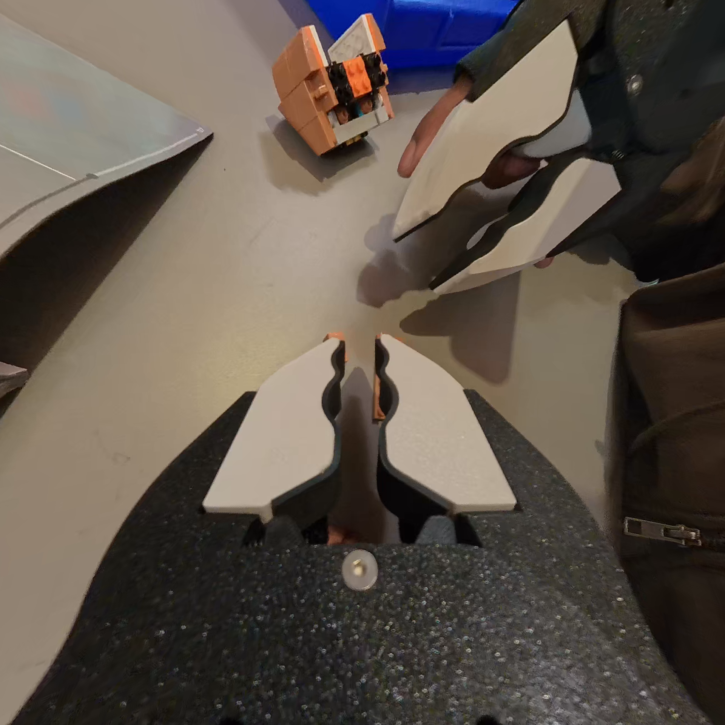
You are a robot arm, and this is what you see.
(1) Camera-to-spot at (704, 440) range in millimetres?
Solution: 192
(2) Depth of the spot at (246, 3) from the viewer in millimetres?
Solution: 215
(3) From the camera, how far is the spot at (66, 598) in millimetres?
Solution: 102
